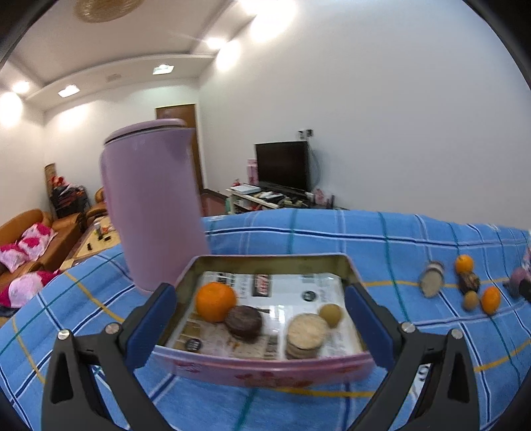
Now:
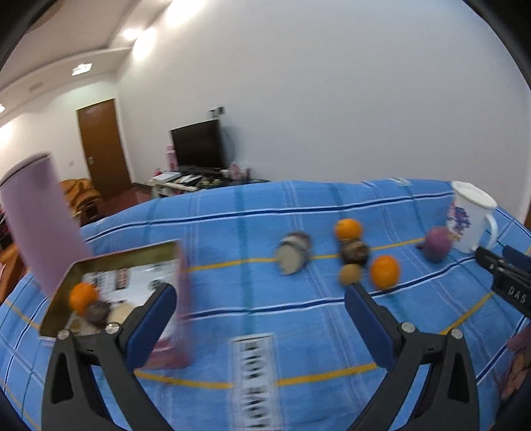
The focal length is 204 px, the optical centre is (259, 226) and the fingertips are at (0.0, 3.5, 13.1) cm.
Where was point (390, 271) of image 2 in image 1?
[495, 299]
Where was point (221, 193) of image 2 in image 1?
[362, 216]
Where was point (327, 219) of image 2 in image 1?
[449, 254]
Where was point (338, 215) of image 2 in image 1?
[456, 251]
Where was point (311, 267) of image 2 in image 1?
[442, 292]
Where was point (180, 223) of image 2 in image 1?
[328, 237]
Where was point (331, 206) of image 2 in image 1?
[451, 243]
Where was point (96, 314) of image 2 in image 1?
[246, 322]
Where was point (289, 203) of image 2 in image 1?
[422, 235]
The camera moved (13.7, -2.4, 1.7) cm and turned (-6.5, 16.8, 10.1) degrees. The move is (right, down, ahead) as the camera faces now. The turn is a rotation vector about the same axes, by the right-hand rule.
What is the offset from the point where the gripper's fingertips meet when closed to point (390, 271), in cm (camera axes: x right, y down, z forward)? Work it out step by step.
In image 1: (495, 299)
Lens distortion: too large to triangulate
Depth ≈ 18.8 cm
Right of the camera ≈ 14.5 cm
Down from the camera ≈ 5.0 cm
From the fingertips = (right, down, depth) - fingertips = (14.5, 5.0, 18.8) - (0.0, 3.5, 13.1) = (14.5, 1.5, 5.7) cm
Between the fingers? no
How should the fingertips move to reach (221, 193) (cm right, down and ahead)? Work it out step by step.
In image 1: (362, 216)
Lens distortion: too large to triangulate
Depth ≈ 32.9 cm
Right of the camera ≈ -6.3 cm
Down from the camera ≈ -5.5 cm
From the fingertips = (right, down, depth) - fingertips = (-6.3, -5.5, 32.9) - (0.0, 3.5, 13.1) = (-6.3, -9.0, 19.8) cm
Between the fingers? no
